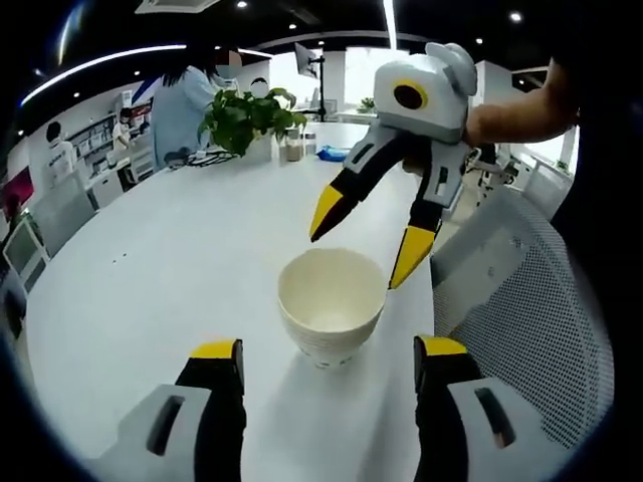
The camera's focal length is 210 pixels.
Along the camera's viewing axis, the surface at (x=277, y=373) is 7.3 inches out.
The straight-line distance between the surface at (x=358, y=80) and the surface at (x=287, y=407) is 236.0 inches.
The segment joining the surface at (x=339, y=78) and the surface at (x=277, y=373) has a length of 239.6 inches.
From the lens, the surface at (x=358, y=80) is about 168.7 inches away.
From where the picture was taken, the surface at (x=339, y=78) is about 172.8 inches away.
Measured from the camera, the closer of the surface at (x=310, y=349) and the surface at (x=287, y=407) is the surface at (x=310, y=349).
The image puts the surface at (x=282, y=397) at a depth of 6.5 inches.
